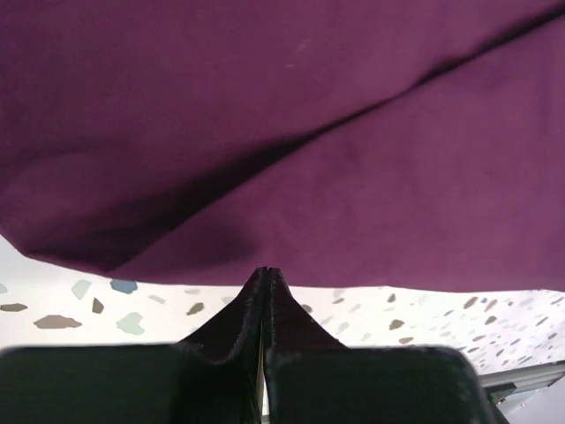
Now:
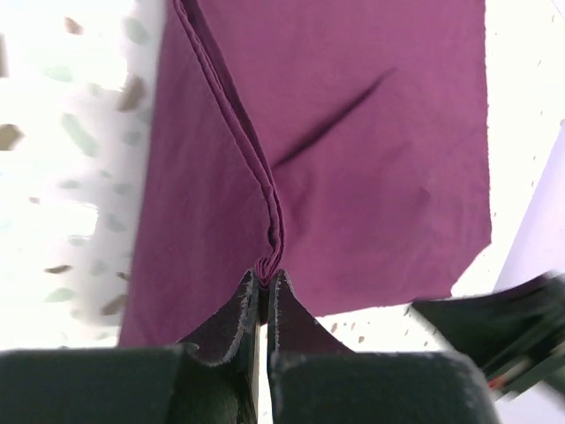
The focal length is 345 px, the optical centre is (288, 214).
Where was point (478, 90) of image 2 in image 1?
out of view
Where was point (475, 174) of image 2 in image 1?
out of view
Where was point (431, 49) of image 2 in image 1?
out of view
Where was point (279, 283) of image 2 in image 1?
on the gripper
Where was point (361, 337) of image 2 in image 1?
[492, 318]
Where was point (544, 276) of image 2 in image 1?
out of view
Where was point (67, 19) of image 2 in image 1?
out of view
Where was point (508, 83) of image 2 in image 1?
out of view
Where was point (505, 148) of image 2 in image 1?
out of view
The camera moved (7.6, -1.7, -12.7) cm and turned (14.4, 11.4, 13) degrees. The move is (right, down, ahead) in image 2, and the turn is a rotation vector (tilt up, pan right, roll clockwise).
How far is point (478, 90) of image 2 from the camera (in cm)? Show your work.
Match in image 1: out of view, so can't triangulate
Estimated depth ≈ 48.2 cm
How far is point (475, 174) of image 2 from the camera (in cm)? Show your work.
Match in image 1: out of view, so can't triangulate
Estimated depth ≈ 55.5 cm
